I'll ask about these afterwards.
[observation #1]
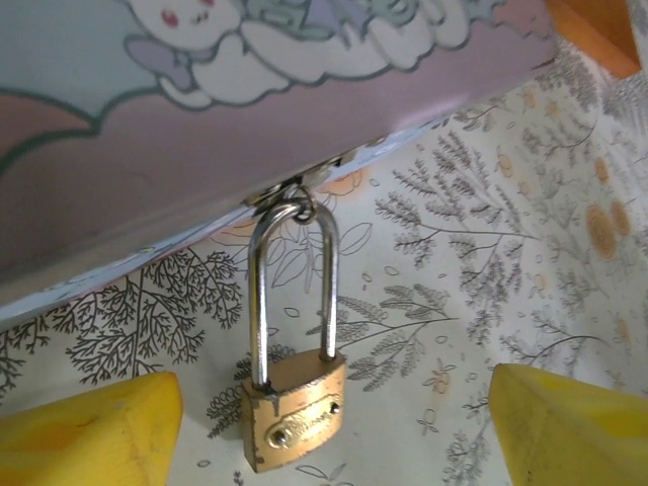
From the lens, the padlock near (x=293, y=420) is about 10.3 centimetres away.
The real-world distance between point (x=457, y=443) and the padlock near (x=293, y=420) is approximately 8.7 centimetres.
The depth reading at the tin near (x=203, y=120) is 4.7 centimetres.
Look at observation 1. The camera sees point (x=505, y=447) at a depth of 8.7 centimetres.
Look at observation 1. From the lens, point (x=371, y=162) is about 16.4 centimetres away.
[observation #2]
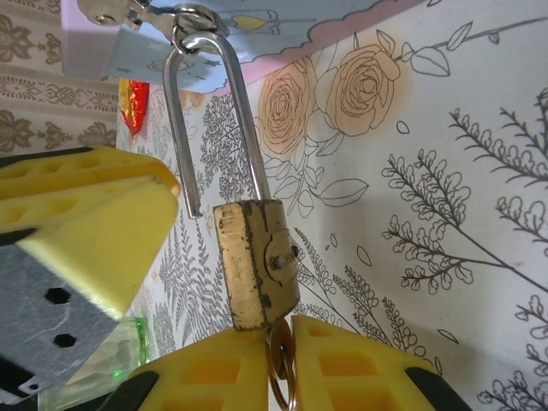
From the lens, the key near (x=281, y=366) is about 8.0 centimetres away.
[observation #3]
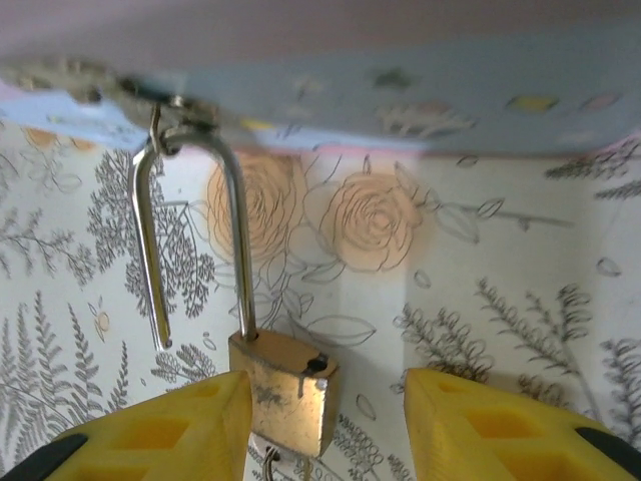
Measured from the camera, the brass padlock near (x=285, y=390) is 9.4 centimetres away.
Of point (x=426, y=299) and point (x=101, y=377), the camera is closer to point (x=426, y=299).
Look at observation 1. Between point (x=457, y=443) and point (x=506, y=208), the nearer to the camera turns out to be point (x=457, y=443).
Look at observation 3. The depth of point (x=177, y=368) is 13.8 centimetres.
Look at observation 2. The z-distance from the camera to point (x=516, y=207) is 6.4 centimetres.
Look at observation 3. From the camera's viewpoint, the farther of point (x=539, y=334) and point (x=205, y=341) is point (x=205, y=341).
